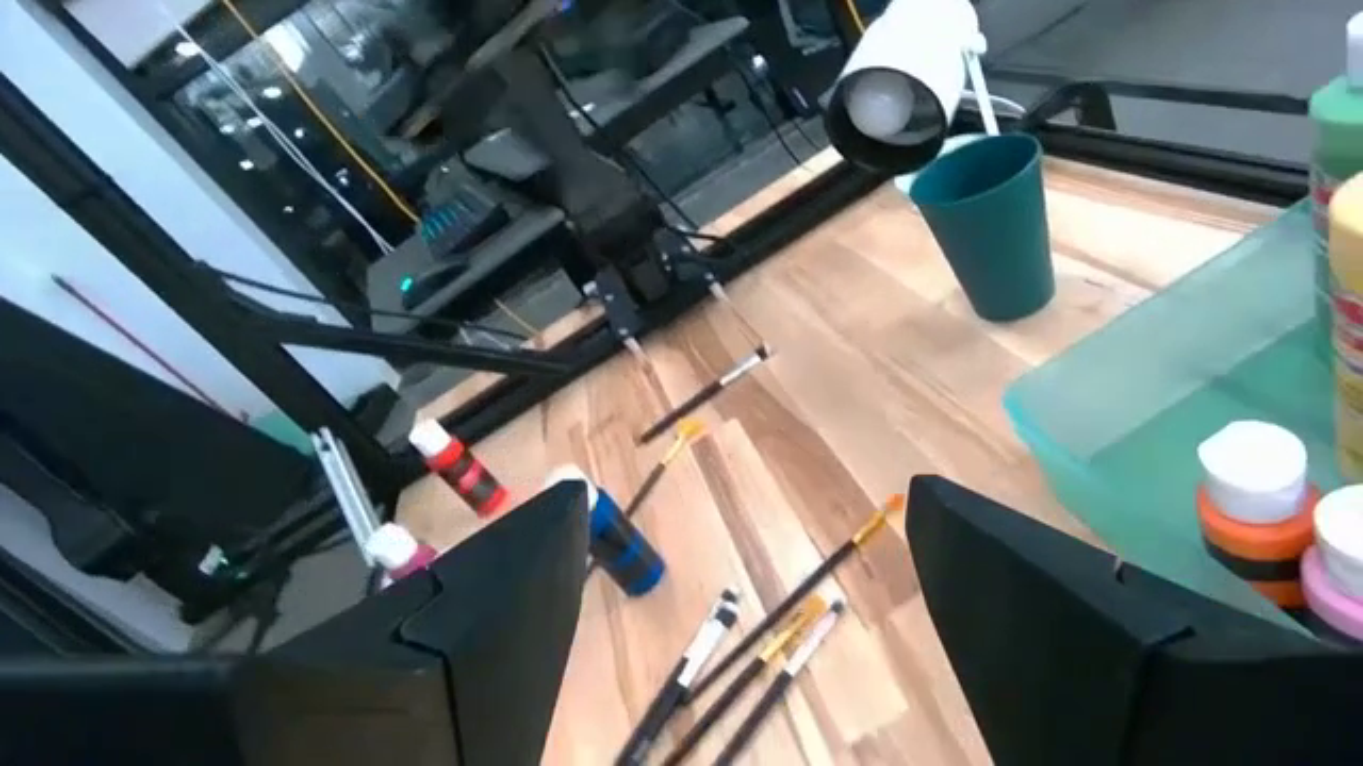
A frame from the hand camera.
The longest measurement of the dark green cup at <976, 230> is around 123 mm.
